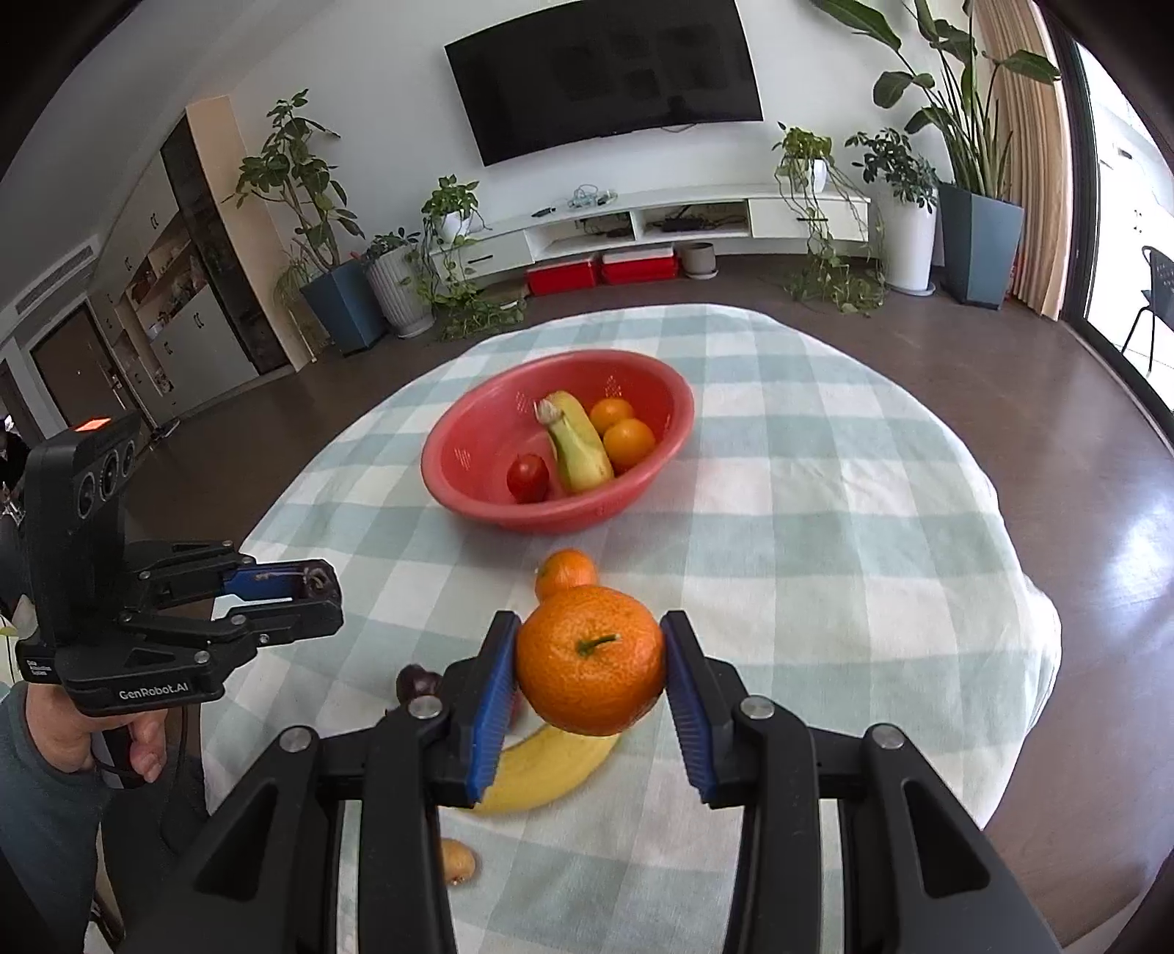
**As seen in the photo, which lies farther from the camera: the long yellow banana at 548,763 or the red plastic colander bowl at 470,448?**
the red plastic colander bowl

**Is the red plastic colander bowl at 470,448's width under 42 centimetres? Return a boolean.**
true

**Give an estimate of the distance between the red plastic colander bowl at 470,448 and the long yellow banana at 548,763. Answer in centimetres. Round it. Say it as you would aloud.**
twenty-five centimetres

